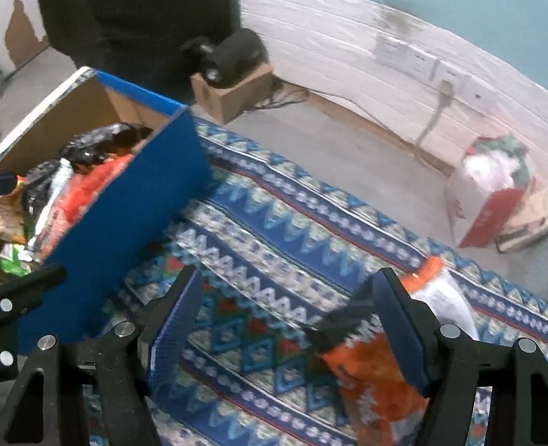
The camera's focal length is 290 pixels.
nearer to lens (the spot at [256, 300] / the spot at [76, 74]) = the spot at [256, 300]
the spot at [453, 153] distance from lens = 71.7 cm
dist the spot at [256, 300] to the spot at [453, 153] = 74.4 cm
depth separation the spot at [294, 352] to the spot at [486, 14] = 10.4 cm
lens-to-spot at [332, 441] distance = 22.3 cm
the spot at [80, 53] observed depth = 61.4 cm
